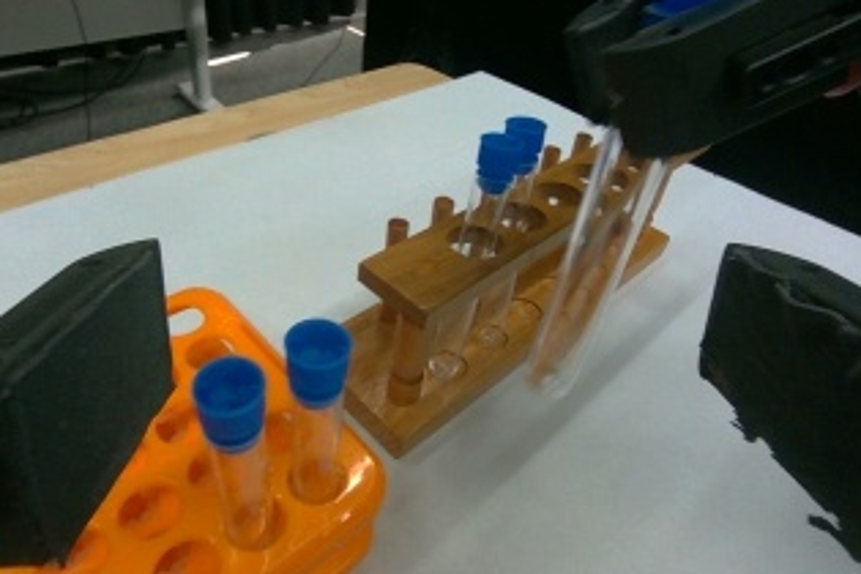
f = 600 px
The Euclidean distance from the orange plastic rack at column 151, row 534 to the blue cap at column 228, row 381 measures 2.9 inches.
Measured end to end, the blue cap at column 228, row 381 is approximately 0.8 inches.
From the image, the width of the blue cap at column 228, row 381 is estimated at 0.6 inches.
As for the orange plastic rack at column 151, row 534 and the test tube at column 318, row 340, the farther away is the orange plastic rack.
